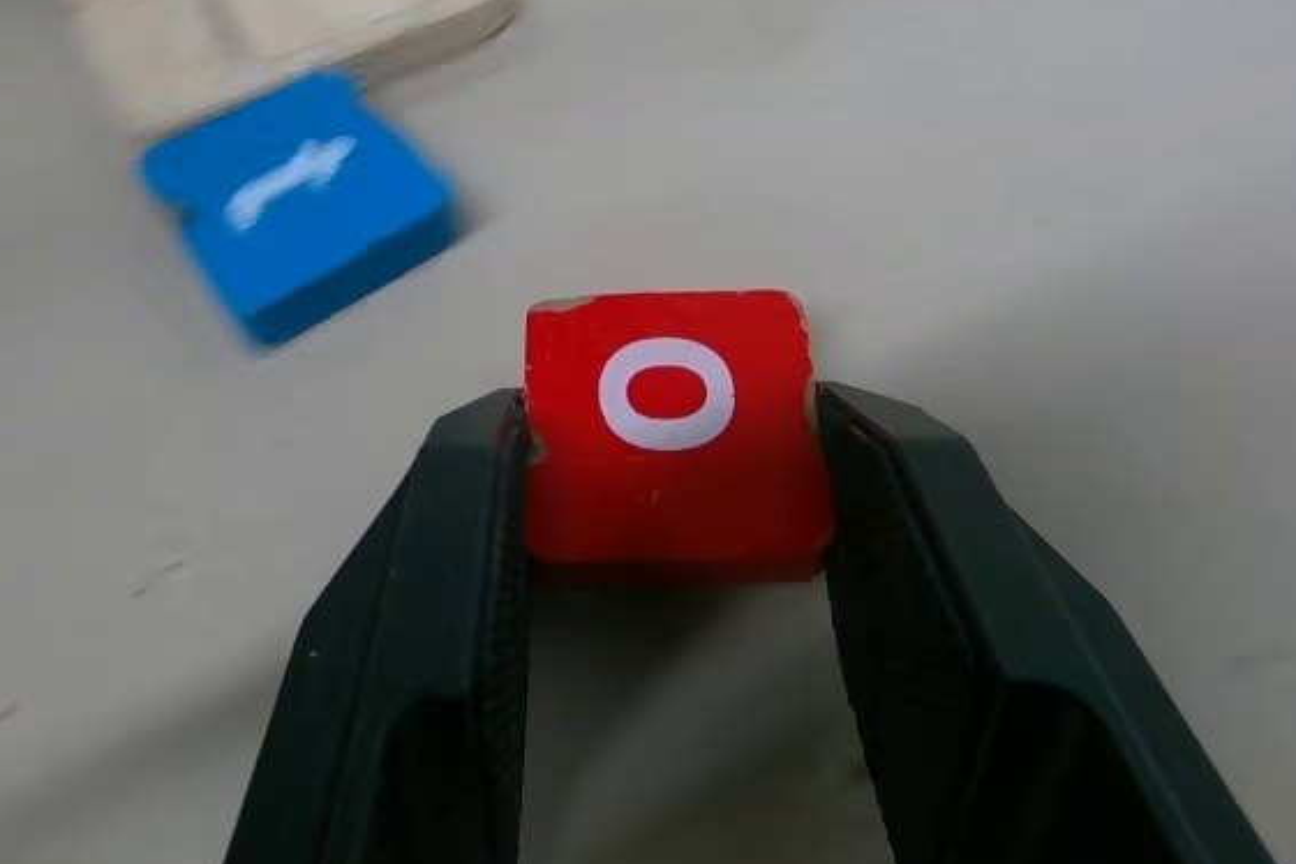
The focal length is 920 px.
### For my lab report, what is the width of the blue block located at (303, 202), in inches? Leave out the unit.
1.2

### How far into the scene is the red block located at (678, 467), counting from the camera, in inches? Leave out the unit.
3.5

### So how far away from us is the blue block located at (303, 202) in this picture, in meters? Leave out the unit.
0.116

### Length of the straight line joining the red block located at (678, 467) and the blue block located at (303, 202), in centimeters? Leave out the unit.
6.0

